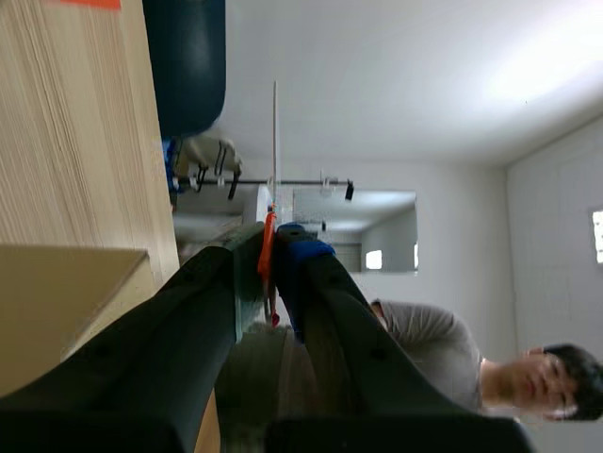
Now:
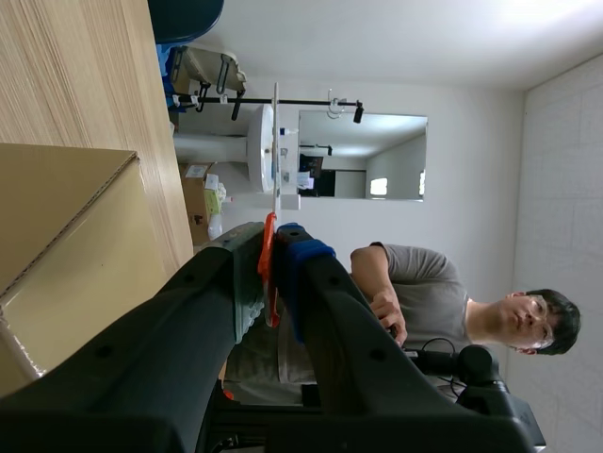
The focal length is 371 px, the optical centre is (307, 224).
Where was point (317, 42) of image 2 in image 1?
[308, 128]
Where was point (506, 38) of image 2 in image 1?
[481, 121]
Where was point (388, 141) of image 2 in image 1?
[380, 215]
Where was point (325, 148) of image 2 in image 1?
[319, 224]
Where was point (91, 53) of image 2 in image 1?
[106, 155]
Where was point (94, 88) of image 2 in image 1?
[106, 185]
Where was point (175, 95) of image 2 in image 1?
[175, 178]
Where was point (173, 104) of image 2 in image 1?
[173, 187]
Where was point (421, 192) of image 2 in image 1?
[416, 264]
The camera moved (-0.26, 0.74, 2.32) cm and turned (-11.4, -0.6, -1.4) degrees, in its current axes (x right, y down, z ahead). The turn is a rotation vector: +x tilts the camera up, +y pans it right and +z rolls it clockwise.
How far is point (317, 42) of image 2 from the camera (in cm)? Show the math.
In image 1: (308, 128)
Lens distortion: small
With the camera's turn undone = (308, 128) rotated by (11.4, 0.6, 1.4) degrees = (316, 44)
Shift in y = 44 - 42 = 2 px, too small to triangulate
Estimated depth ≈ 189.9 cm
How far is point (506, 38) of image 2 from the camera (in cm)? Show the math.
In image 1: (481, 121)
Lens distortion: small
With the camera's turn undone = (481, 121) rotated by (11.4, 0.6, 1.4) degrees = (504, 40)
Shift in x = 504 - 506 = -2 px, too small to triangulate
Estimated depth ≈ 174.5 cm
